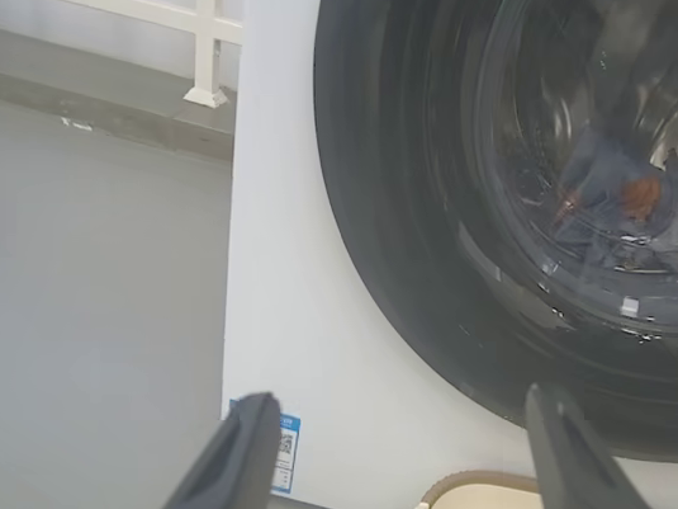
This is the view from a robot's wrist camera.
Q1. Where along the depth axis is the clothes seen at (624, 199), counting from the camera? Tell me briefly.
A1. Roughly 524 millimetres.

Q2. Tell me the distance from the viewpoint to point (483, 278). Tell me briefly.
A2. The depth is 431 millimetres.

Q3. How far does point (171, 86) lie from the point of view of this shot? Tell me briefly.
A3. Looks like 1440 millimetres.

Q4. What's the 3D distance the clothes seen at (624, 199) to point (319, 490)? Tell me briefly.
A4. 396 millimetres or so.

Q5. Measure how much further back point (337, 430) is relative to the door seen at (397, 169). Tell me briefly.
A5. Depth difference is 148 millimetres.

Q6. What's the depth to point (50, 136)? Tell me briefly.
A6. Around 1352 millimetres.

